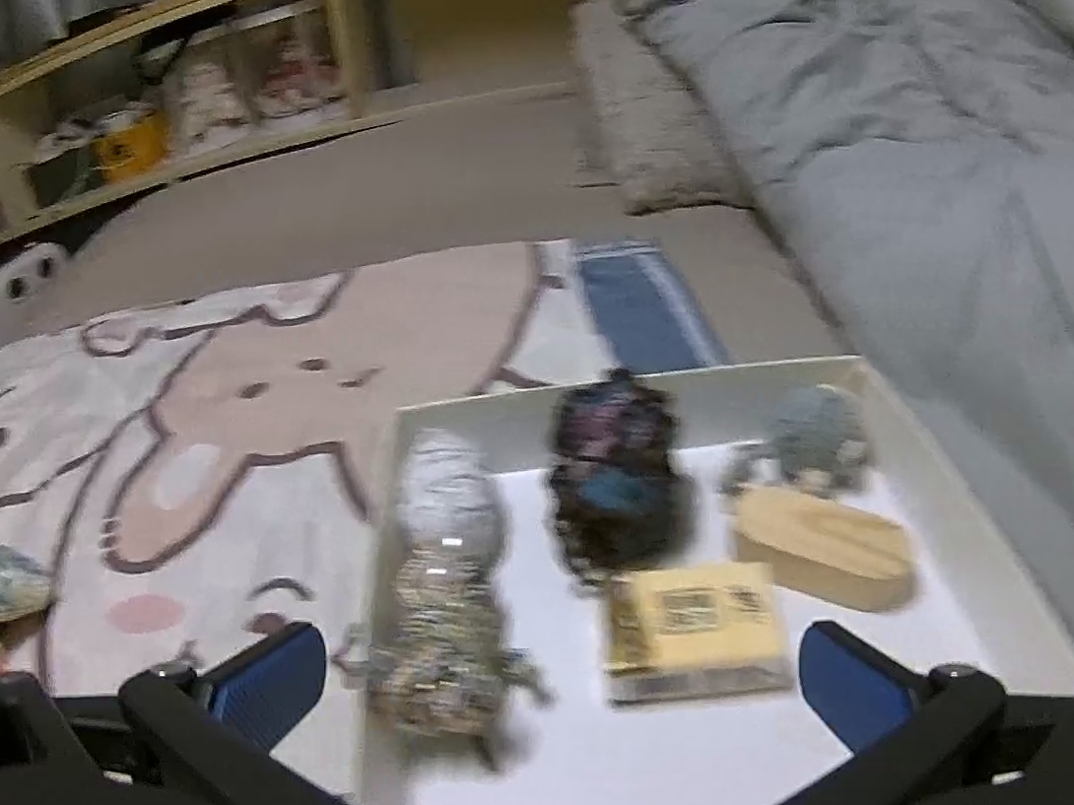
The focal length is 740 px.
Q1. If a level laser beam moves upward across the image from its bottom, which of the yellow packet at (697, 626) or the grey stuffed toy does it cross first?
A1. The yellow packet

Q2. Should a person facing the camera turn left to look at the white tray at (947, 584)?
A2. Yes

